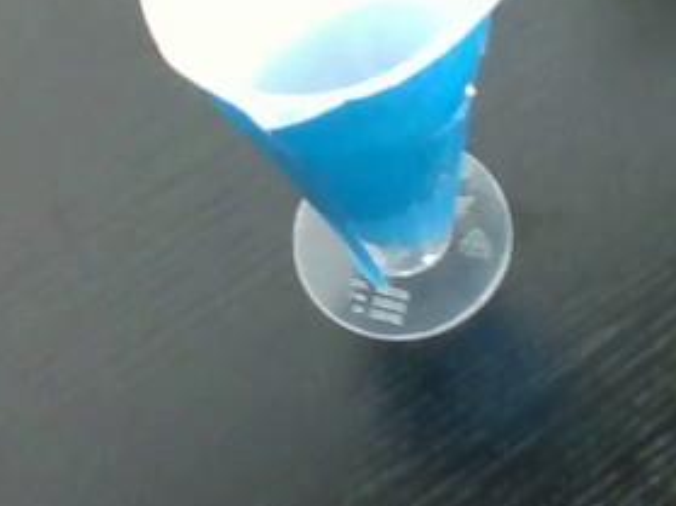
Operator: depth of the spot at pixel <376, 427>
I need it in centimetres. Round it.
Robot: It's roughly 34 centimetres from the lens.
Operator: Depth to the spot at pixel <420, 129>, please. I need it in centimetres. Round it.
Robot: Roughly 25 centimetres from the viewpoint.
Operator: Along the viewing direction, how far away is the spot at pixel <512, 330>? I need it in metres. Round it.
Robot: It's about 0.34 metres away.
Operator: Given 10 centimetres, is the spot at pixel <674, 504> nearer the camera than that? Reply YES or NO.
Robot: NO
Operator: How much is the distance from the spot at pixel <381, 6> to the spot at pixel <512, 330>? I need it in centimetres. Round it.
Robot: It's about 12 centimetres.
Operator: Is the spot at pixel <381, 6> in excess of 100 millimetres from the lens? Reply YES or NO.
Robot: YES
